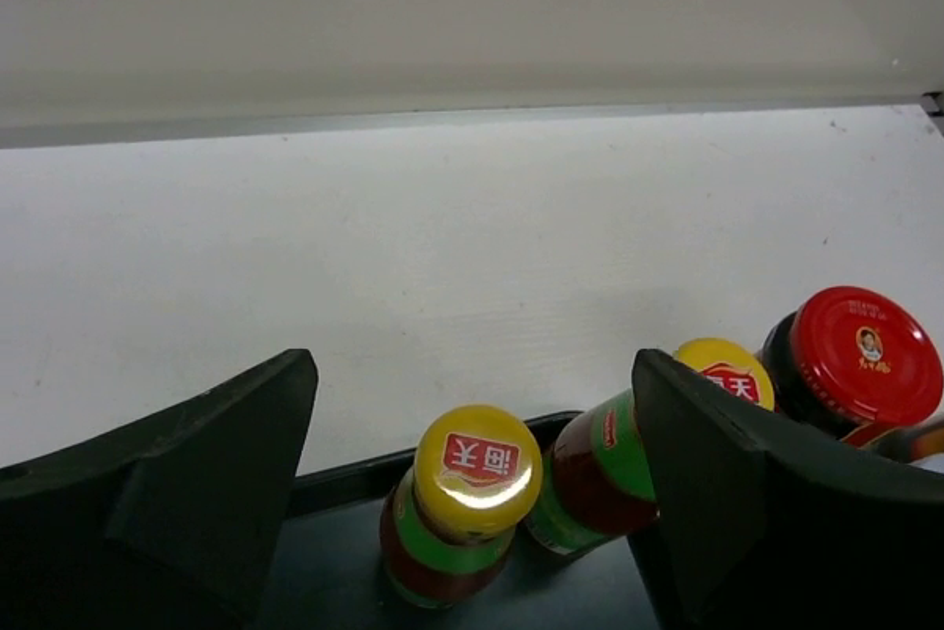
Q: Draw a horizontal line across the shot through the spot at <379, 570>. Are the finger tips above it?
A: yes
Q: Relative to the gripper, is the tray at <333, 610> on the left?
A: yes
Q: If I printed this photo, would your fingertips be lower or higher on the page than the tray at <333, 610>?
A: higher
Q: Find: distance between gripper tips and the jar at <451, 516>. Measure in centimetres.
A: 4 centimetres
